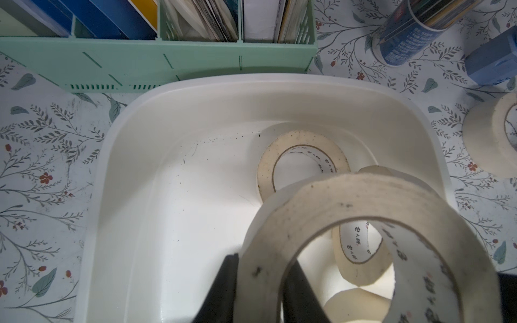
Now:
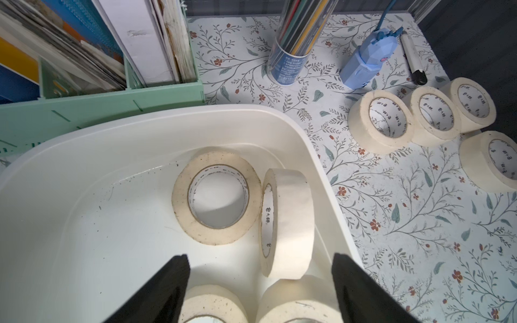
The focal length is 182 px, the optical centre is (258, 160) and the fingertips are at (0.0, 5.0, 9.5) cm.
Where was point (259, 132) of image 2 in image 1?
[366, 118]
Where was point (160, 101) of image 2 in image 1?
[264, 61]
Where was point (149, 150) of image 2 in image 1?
[240, 114]
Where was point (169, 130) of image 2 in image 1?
[270, 97]
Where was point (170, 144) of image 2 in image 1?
[262, 112]
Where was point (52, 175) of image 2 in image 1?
[157, 121]
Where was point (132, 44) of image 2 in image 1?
out of view
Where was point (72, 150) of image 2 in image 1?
[179, 100]
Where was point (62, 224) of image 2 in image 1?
[154, 169]
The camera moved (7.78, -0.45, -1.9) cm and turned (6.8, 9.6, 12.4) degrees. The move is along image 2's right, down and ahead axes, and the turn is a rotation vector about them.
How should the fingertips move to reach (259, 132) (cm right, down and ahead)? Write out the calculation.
In image 1: (366, 118)
Lens distortion: small
With the camera's turn undone = (366, 118) rotated by (-6.8, -9.6, -12.4) degrees = (318, 126)
Disparity in x = 318 - 259 = 59 px
Pixels from centre = 318 - 258 = 60 px
Depth = (focal length * move right - pixels from centre * move ahead) / disparity = (182 * 7.78 - 60 * (-1.9)) / 59 = (1415.96 - (-114)) / 59 = 1529.96 / 59 = 25.9 cm
Right of the camera = (x - centre x) * depth / focal length = (259 - 258) * 25.9 / 182 = 0.1 cm
Down from the camera = (y - centre y) * depth / focal length = (132 - 160) * 25.9 / 182 = -4.0 cm
From the fingertips = (right, down, depth) - fingertips = (0.1, -4.0, 25.9) - (0.0, 5.0, 9.5) = (0.1, -9.0, 16.4) cm
Between the fingers? no
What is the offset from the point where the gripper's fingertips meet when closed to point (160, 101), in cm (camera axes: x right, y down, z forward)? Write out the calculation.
In image 1: (264, 61)
Lens distortion: small
With the camera's turn undone = (264, 61) rotated by (-6.8, -9.6, -12.4) degrees = (216, 90)
Disparity in x = 216 - 160 = 56 px
Pixels from centre = 216 - 258 = -42 px
Depth = (focal length * move right - pixels from centre * move ahead) / disparity = (182 * 7.78 - (-42) * (-1.9)) / 56 = (1415.96 - 79.8) / 56 = 1336.16 / 56 = 23.9 cm
Right of the camera: about -12.8 cm
Down from the camera: about -7.4 cm
From the fingertips = (right, down, depth) - fingertips = (-12.8, -7.4, 23.9) - (0.0, 5.0, 9.5) = (-12.8, -12.4, 14.4) cm
Between the fingers? no
